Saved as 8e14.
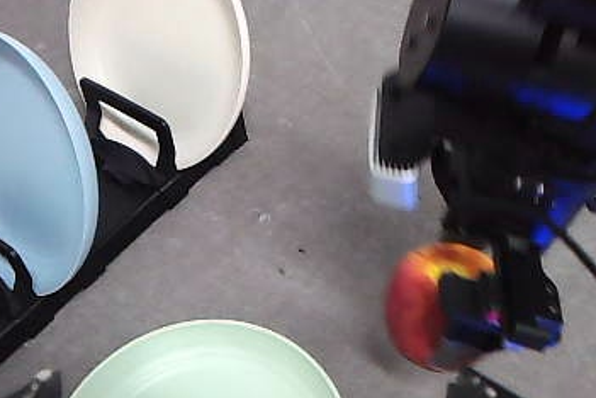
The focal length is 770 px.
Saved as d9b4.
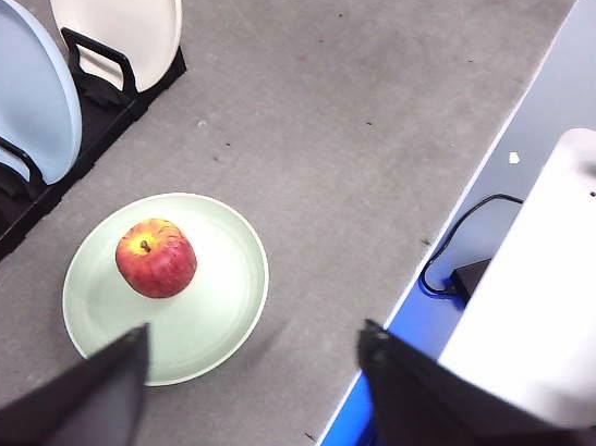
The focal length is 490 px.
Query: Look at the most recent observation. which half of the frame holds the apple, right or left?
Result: Left.
